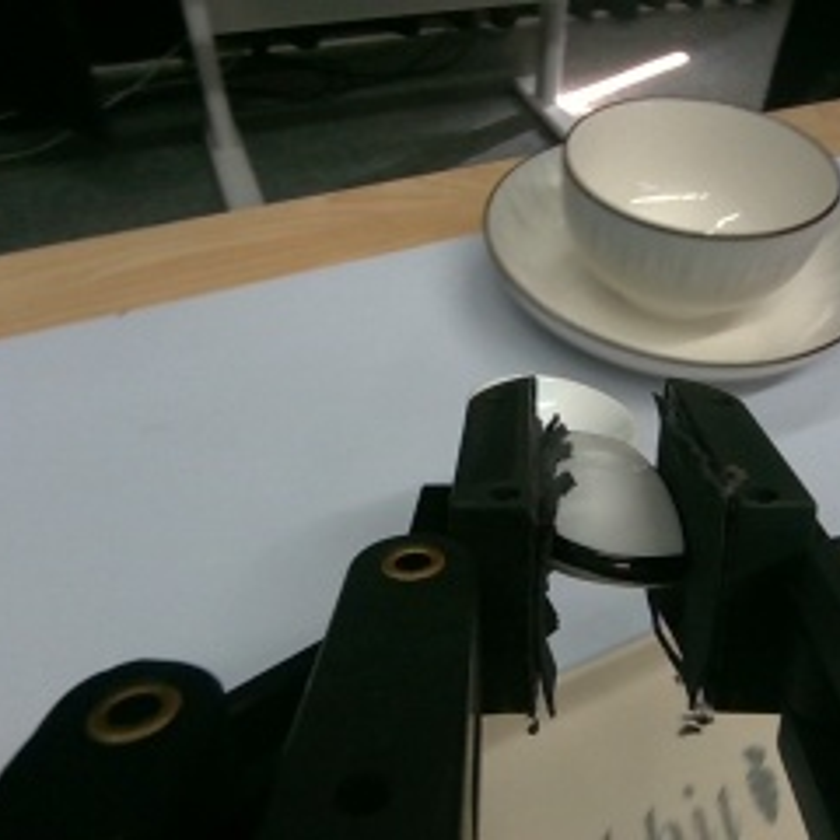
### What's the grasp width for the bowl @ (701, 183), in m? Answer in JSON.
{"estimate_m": 0.109}

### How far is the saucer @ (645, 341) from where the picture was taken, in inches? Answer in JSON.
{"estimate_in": 12.5}

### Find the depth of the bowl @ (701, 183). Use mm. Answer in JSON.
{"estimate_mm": 357}

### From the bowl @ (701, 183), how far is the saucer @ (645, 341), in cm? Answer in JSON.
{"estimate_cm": 9.4}

